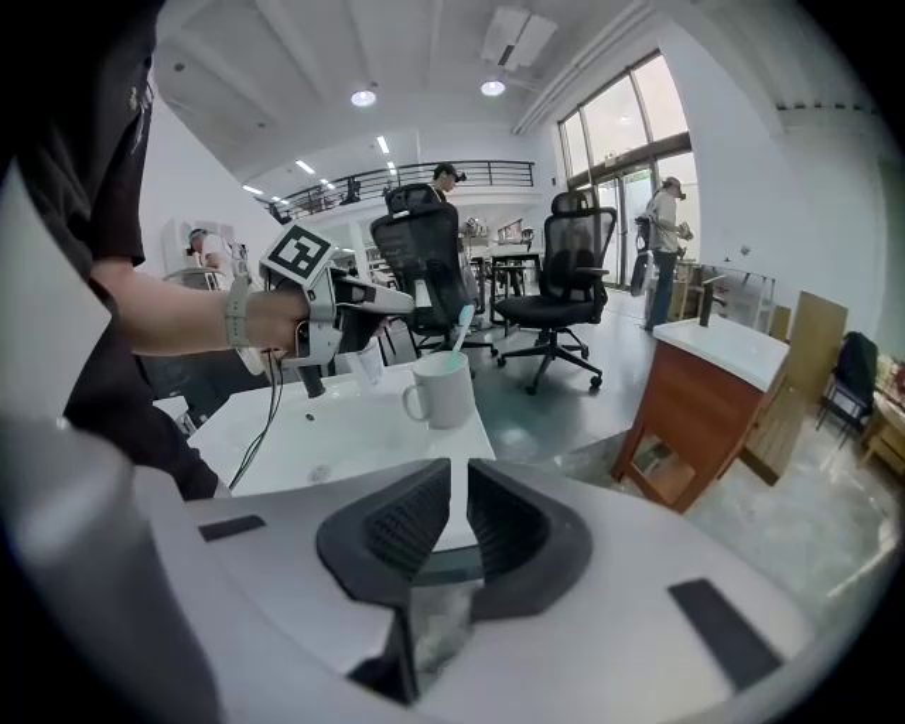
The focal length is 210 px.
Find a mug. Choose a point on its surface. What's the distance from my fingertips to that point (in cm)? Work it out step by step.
Where the fingertips would meet: pixel (445, 456), depth: about 10.7 cm
Mug: pixel (444, 390), depth: about 28.1 cm
Ahead = object depth - fingertip depth = 28.1 - 10.7 = 17.4 cm
Right of the fingertips: about -1.2 cm
Down from the fingertips: about -0.7 cm
Distance = sqrt(ahead^2 + right^2 + down^2) = sqrt(17.4^2 + (-1.2)^2 + (-0.7)^2) = 17.5 cm
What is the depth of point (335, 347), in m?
0.238
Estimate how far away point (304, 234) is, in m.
0.188
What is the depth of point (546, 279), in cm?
135.1
